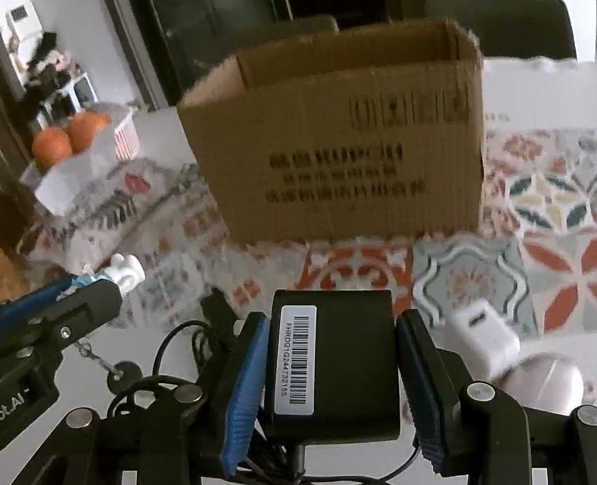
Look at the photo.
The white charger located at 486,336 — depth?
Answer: Approximately 18.5 centimeters.
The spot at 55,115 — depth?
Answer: Approximately 167.9 centimeters.
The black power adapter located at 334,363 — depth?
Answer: Approximately 10.8 centimeters.
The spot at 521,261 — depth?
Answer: Approximately 26.3 centimeters.
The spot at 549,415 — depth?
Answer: Approximately 6.6 centimeters.
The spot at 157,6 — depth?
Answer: Approximately 149.7 centimeters.
